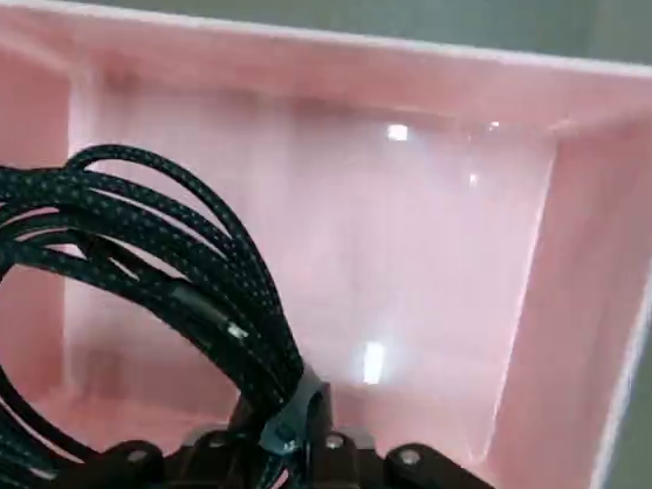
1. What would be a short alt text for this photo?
Bundled cables above an empty pink bin
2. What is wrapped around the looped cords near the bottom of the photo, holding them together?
A grey strap or tie
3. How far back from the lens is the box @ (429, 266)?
28.1 cm.
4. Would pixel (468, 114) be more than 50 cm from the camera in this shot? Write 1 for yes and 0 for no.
0
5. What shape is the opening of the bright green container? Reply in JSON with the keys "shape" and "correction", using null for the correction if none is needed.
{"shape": "rectangular", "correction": "The container is pink, not bright green."}
